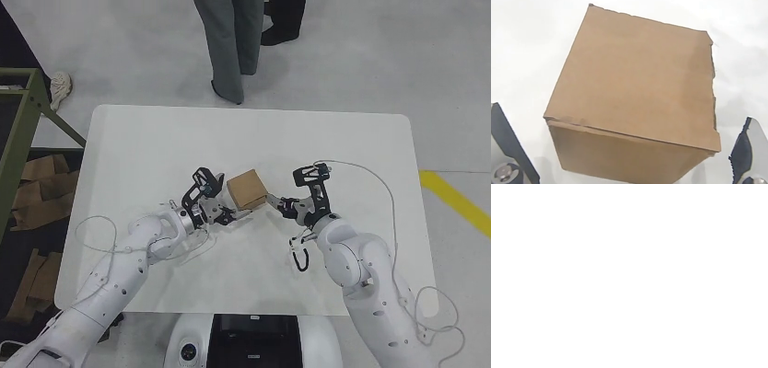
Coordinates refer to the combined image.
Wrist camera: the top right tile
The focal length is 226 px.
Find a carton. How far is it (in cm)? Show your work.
Position in the image: (632, 92)
Edge pixels: (556, 82), (716, 120)
Size in the image = sqrt((716 - 556)^2 + (120 - 82)^2) = 164 px
Actual size: about 7.8 cm
Distance from the camera = focal length * actual size / size in the image = 226 * 7.8 / 164 = 10.7 cm
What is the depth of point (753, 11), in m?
0.319
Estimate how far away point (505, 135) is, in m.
0.087
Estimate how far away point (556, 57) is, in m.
0.213
